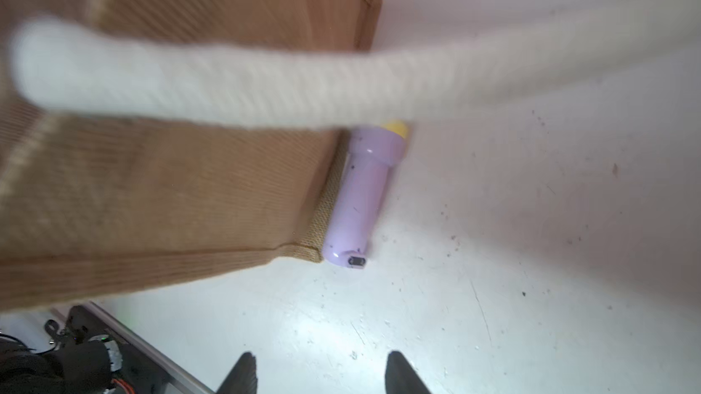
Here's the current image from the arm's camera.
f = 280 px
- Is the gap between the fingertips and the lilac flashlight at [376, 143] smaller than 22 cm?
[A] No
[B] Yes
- B
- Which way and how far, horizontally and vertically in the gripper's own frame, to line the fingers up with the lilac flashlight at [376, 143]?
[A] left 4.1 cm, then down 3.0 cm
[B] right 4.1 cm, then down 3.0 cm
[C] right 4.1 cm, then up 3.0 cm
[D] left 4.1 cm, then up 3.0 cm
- C
